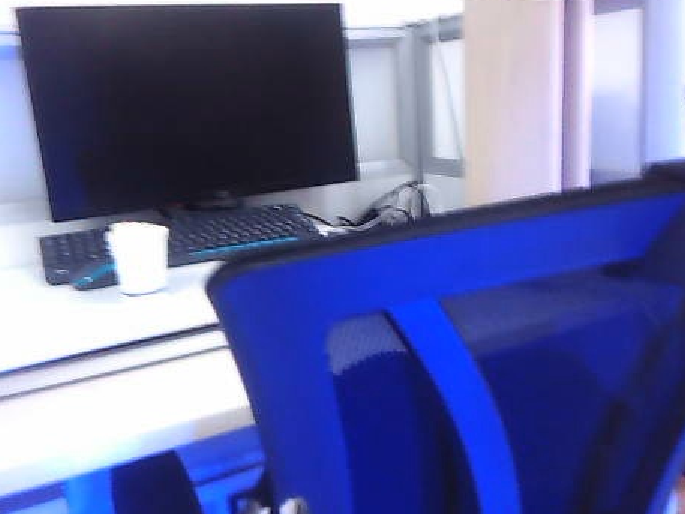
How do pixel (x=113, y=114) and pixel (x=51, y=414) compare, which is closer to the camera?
pixel (x=51, y=414)
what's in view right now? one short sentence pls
A desk with a monitor, keyboard, cup and some cables, plus an office chair in front.
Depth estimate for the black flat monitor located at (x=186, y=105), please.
1.211 m
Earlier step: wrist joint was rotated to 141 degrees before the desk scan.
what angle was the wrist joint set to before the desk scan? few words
141 degrees
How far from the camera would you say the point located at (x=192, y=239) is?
1.160 m
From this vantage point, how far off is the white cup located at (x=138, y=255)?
0.926 m
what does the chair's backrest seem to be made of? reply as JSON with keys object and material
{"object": "chair backrest", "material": "mesh fabric on a plastic frame"}
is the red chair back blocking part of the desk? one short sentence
The chair back in front of the desk is blue, not red, and it does block part of the desk.
